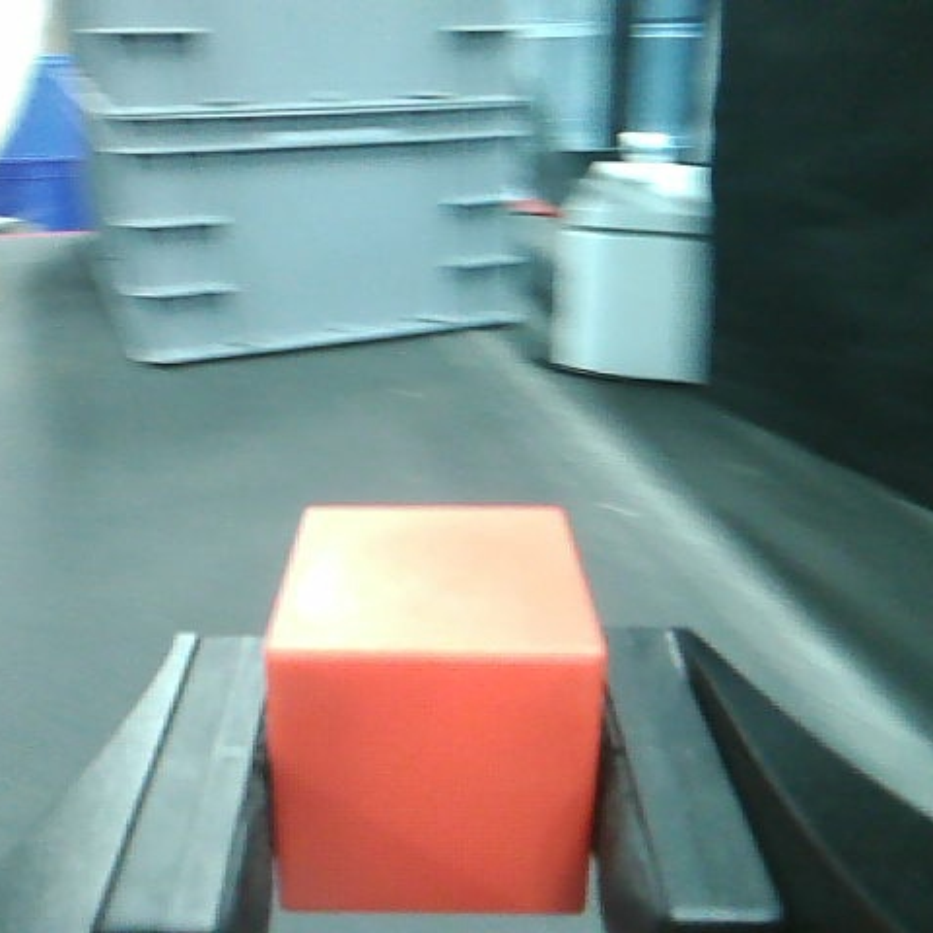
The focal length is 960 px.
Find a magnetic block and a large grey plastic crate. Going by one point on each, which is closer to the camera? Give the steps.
Magnetic block: at (436, 768), depth ≈ 9.5 cm
Large grey plastic crate: at (296, 185), depth ≈ 90.4 cm
Comparison: 9.5 < 90.4
Closer to the camera: magnetic block
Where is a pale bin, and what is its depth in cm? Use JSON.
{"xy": [634, 282], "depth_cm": 86.5}
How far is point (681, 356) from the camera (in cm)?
88.1
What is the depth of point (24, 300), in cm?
116.2
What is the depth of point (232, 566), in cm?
59.2
